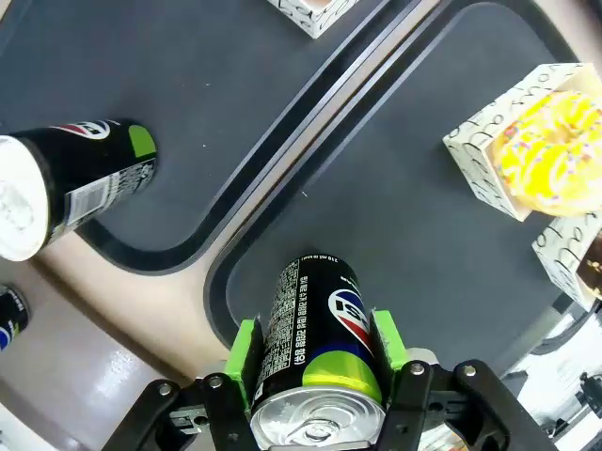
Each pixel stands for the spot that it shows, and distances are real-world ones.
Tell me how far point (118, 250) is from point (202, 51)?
0.496 feet

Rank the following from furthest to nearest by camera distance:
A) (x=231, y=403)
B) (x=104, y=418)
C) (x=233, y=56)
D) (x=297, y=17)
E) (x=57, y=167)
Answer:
(x=104, y=418) → (x=233, y=56) → (x=297, y=17) → (x=57, y=167) → (x=231, y=403)

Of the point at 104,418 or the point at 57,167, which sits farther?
the point at 104,418

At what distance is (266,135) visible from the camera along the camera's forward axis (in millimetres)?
205

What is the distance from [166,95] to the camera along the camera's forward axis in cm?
19.5

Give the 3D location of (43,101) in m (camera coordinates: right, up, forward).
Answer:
(-0.193, 0.097, 0.191)

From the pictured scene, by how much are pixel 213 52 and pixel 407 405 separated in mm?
207

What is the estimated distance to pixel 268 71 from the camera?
0.192 meters

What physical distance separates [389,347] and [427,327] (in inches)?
6.46

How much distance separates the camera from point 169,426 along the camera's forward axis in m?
0.085

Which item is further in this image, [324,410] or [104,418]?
[104,418]

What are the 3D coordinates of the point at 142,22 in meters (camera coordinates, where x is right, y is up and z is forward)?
(-0.104, 0.137, 0.178)

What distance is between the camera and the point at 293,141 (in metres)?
0.207

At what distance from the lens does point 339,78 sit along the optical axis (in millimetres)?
194

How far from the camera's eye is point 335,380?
9.6 cm

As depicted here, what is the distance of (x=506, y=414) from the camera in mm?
69

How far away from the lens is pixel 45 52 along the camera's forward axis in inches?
7.03

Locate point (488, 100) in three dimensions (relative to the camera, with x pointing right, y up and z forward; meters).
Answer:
(0.128, 0.089, 0.197)

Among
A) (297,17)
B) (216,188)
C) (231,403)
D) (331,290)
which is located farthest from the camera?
(216,188)

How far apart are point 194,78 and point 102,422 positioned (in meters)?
0.364

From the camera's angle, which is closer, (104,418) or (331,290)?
(331,290)

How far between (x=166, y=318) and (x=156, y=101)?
16.2 centimetres

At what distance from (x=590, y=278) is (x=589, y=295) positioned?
0.015 meters
